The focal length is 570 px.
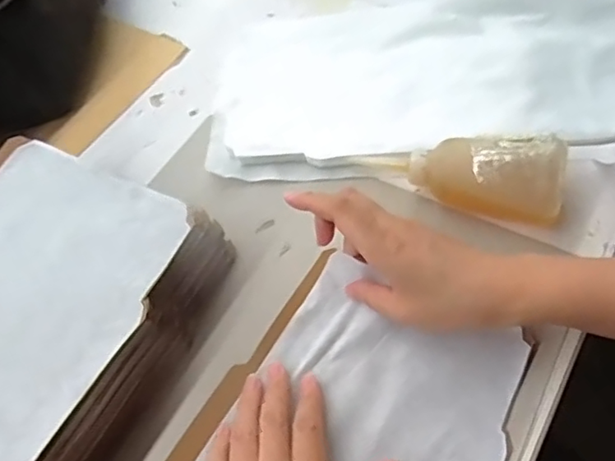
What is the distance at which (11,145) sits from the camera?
1.528ft

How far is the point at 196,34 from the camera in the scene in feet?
2.037

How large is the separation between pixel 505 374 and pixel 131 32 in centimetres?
49.9

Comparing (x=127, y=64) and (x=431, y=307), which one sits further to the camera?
(x=127, y=64)

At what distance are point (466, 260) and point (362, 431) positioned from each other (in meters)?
0.132

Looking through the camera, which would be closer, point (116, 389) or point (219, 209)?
point (116, 389)

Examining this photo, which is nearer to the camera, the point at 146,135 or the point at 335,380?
the point at 335,380

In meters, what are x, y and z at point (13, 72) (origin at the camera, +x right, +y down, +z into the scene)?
(-0.255, -0.138, 0.530)

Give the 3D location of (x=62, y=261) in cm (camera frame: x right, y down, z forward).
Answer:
(-16.4, 2.1, 40.4)

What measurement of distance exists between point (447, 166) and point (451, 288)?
0.114 meters

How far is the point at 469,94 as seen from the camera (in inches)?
19.68

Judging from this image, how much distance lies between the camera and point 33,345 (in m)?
0.374

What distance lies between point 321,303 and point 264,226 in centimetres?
8.8

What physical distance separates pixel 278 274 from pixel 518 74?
0.913ft

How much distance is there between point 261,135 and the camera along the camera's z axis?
0.510m

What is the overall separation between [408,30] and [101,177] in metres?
0.304

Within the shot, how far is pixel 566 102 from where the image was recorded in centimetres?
47.2

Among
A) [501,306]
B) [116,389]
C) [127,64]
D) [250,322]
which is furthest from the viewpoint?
[127,64]

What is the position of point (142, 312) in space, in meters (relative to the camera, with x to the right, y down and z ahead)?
(-0.106, 0.054, 0.385)

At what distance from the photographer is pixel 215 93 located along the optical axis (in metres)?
0.563

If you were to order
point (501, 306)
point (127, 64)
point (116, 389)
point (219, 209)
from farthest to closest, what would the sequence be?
point (127, 64) → point (219, 209) → point (116, 389) → point (501, 306)

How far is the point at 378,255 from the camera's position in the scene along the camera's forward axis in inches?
14.36

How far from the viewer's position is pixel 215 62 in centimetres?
58.8
